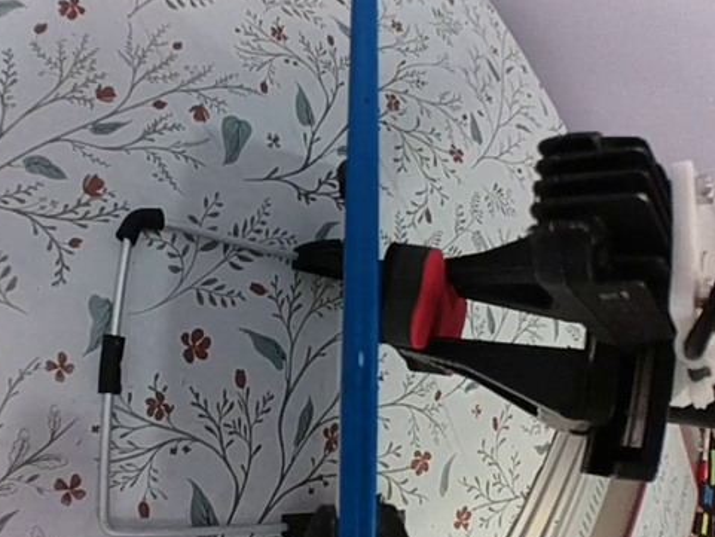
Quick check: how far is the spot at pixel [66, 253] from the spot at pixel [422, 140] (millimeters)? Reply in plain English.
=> Approximately 278 mm.
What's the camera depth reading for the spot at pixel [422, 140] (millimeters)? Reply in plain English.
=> 391 mm, roughly.
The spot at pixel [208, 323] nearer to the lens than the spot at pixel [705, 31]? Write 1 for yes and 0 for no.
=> 1
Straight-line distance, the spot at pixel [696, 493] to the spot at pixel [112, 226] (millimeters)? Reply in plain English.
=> I'd say 950 mm.
